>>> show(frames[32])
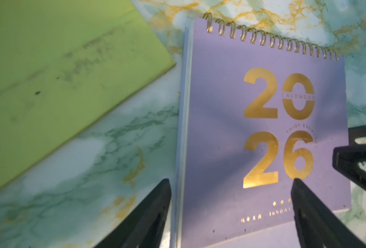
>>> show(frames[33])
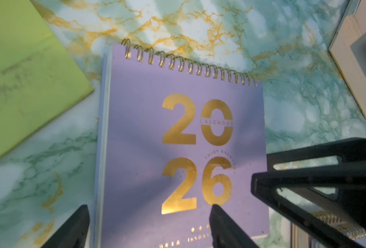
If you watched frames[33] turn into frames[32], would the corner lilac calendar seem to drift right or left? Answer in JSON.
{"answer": "right"}

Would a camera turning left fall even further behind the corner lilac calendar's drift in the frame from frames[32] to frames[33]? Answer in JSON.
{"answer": "no"}

